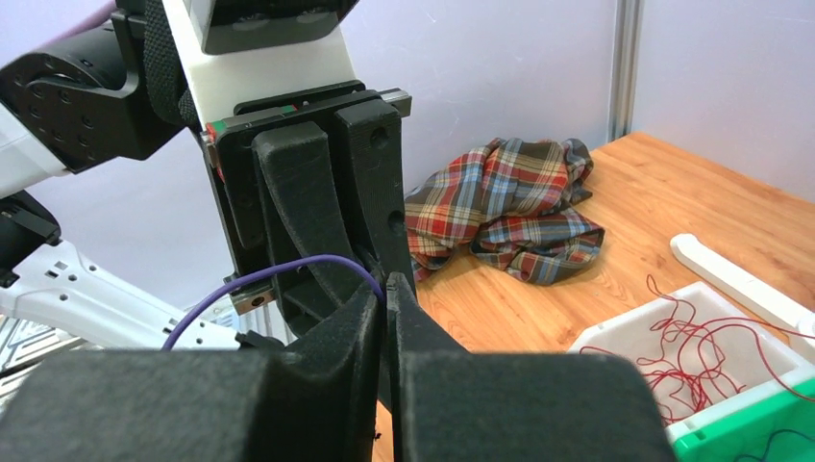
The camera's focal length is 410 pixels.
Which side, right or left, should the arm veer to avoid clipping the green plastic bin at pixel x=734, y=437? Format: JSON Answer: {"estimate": "left"}
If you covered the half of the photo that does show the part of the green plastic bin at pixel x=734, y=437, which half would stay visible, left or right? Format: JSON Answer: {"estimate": "left"}
